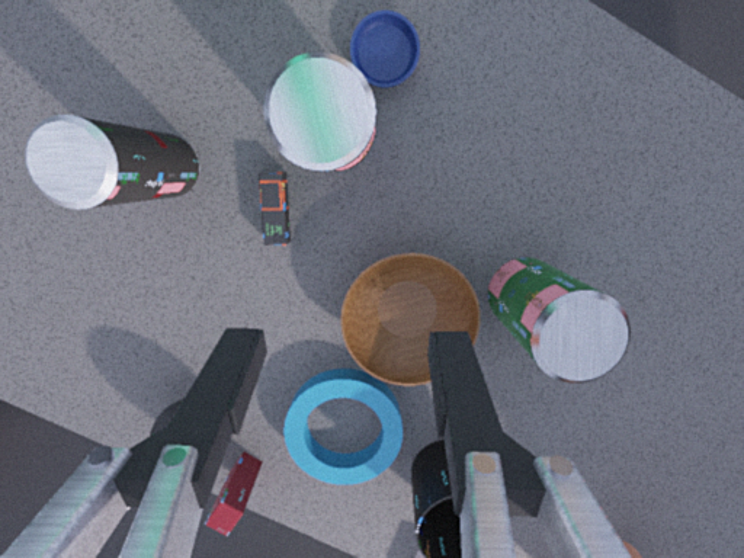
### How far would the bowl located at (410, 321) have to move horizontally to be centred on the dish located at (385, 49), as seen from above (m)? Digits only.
0.219

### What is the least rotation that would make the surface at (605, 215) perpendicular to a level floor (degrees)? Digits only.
90

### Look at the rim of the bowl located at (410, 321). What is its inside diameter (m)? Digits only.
0.115

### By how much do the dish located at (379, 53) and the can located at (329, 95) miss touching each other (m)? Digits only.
0.012

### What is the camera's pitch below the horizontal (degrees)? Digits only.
76

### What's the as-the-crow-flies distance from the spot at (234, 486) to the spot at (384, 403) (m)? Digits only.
0.156

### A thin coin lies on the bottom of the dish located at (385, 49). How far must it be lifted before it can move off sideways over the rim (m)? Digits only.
0.011

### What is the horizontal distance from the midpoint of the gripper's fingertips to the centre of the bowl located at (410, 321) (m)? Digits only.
0.085

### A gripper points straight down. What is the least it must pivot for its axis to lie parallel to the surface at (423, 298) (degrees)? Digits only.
89

